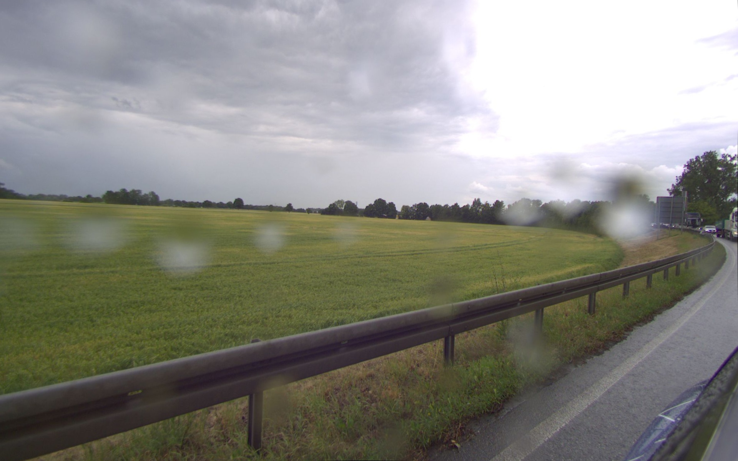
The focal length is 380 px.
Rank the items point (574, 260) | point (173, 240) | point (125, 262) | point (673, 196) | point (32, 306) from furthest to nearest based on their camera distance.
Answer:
point (673, 196) > point (173, 240) > point (574, 260) > point (125, 262) > point (32, 306)

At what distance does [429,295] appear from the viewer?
1393cm

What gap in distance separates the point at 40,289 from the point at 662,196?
83.2 meters

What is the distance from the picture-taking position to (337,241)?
41.4 metres

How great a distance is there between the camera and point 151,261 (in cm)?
1961

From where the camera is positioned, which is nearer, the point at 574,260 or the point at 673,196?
the point at 574,260

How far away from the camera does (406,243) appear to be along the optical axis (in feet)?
139

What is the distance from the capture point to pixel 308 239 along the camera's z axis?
137ft

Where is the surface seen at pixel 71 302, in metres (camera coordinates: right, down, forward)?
(-8.22, 2.07, 10.71)

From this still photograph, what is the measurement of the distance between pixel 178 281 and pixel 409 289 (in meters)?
9.01

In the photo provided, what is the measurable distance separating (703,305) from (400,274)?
1285cm

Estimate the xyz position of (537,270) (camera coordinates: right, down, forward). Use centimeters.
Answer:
(1038, 253, 2276)

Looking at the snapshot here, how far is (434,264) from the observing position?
24.3 meters

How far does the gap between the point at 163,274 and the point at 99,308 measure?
6224mm

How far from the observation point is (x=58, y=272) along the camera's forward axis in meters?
15.5

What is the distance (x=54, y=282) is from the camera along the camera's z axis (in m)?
13.5

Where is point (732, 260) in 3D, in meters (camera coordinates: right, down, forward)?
(16.53, 1.48, 17.13)

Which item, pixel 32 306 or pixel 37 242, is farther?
pixel 37 242

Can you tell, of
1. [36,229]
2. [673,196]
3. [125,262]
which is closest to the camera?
[125,262]

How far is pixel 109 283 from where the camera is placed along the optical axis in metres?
14.2

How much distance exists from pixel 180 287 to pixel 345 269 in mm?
8047

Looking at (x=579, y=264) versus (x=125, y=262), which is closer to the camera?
(x=125, y=262)

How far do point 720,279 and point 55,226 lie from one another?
52.3 meters
